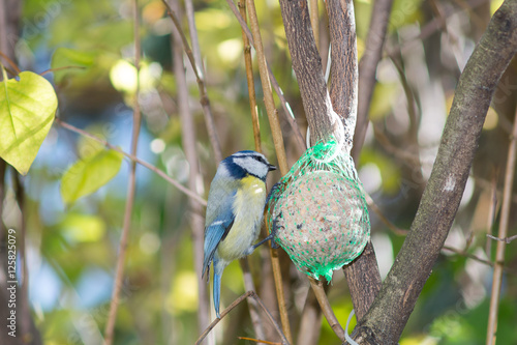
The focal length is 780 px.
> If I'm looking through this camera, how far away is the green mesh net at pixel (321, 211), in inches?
Roughly 18.4 inches.
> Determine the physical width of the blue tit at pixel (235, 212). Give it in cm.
Roughly 5.1 centimetres.
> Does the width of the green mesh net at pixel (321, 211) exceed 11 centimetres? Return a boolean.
False
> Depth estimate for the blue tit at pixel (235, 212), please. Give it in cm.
That's 57.4 centimetres.
